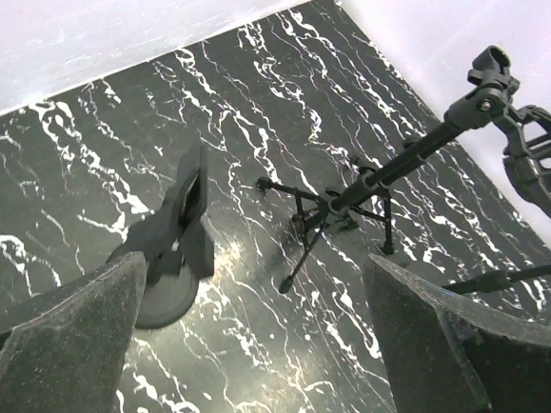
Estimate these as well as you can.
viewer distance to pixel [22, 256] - 0.387 m
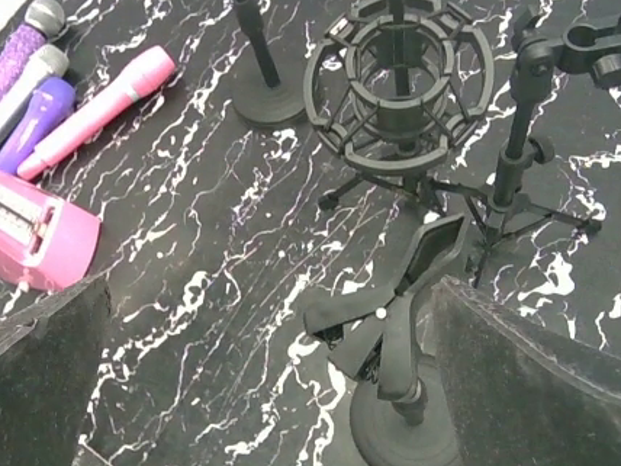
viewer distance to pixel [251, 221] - 0.609 m
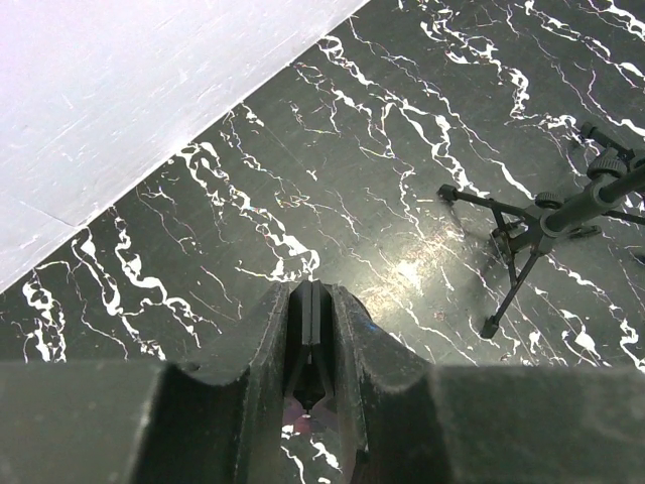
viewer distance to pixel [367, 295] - 0.412 m
